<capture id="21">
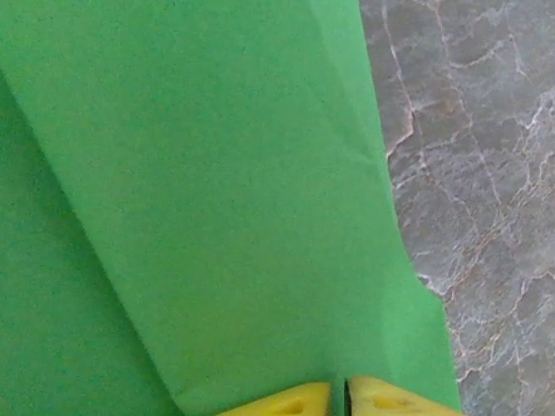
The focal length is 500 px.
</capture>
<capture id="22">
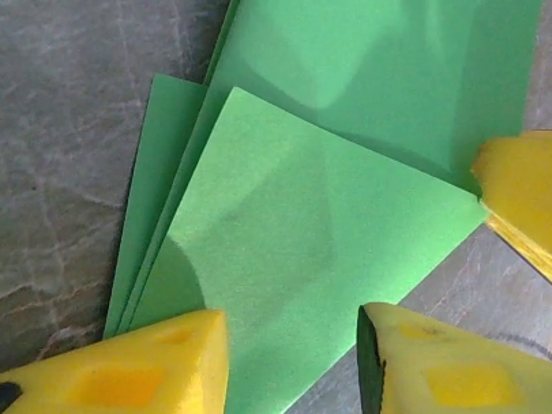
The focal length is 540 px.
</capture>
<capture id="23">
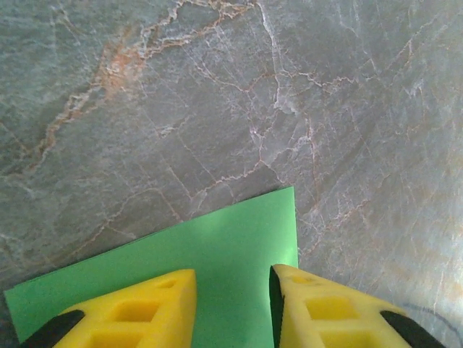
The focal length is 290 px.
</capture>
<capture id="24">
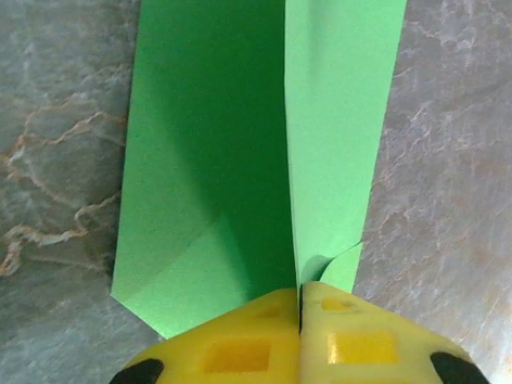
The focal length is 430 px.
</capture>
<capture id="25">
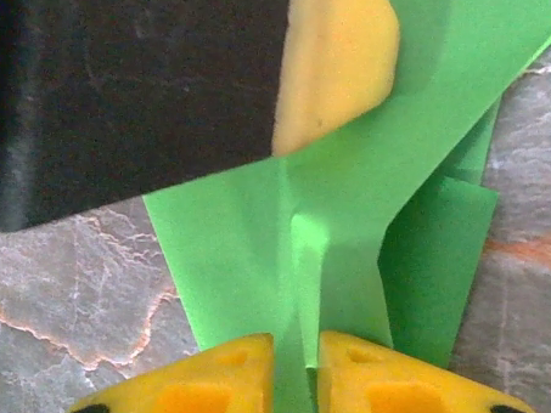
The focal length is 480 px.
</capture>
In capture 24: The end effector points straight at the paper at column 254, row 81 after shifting 1.4 cm to the left and 3.9 cm up.
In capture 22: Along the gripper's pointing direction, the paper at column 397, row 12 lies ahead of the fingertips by 4.8 cm.
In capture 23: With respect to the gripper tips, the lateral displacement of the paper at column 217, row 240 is 0.5 cm to the left.
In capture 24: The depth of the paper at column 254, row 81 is 10.9 cm.
